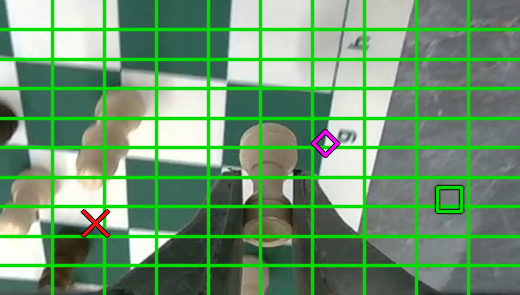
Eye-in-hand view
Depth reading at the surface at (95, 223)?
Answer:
0.241m
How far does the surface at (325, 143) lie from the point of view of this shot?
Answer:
0.213m
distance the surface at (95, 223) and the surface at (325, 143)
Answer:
0.102m
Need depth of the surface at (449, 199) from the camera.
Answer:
0.228m
